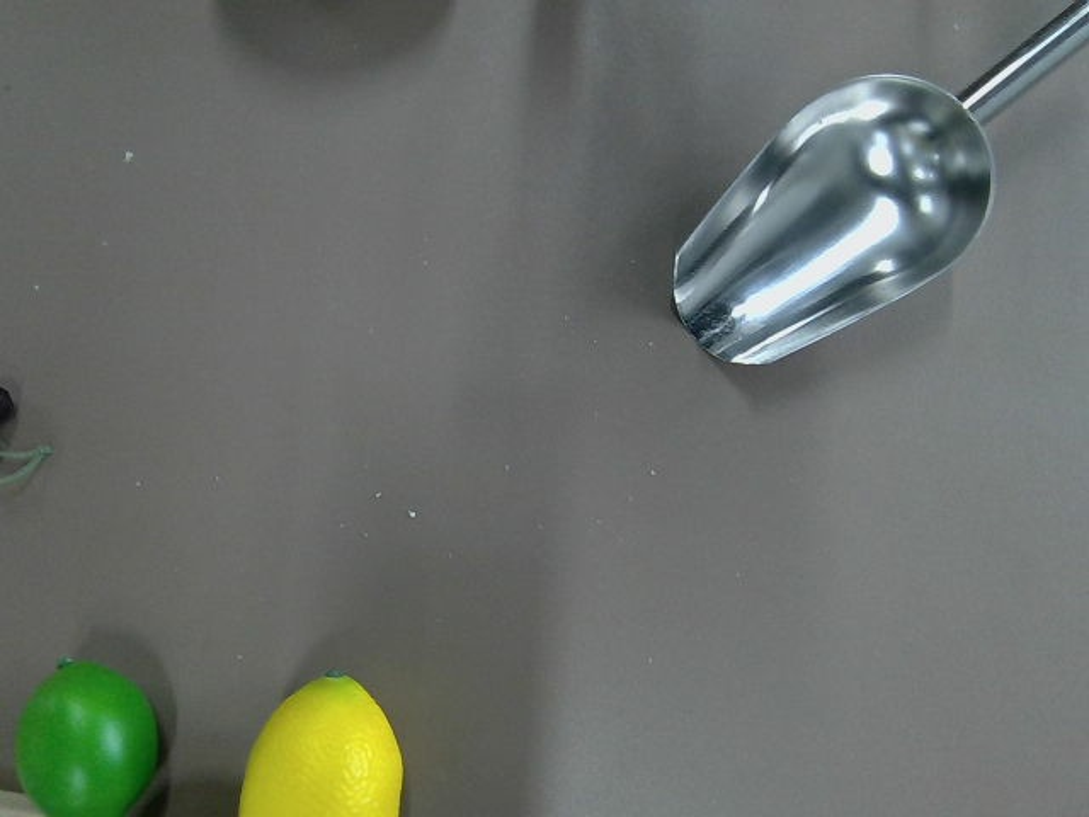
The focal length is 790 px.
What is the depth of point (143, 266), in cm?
41.1
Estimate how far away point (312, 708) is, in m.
0.33
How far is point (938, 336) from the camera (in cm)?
37.5
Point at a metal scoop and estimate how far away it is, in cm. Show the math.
Position in the image: (868, 194)
Endpoints: (845, 86), (942, 267)
Apparent size = √((942 - 845)² + (267 - 86)²) = 205 px
Real size ≈ 9.2 cm
Depth = focal length × real size / apparent size = 790 × 9.2 / 205 = 35.5 cm
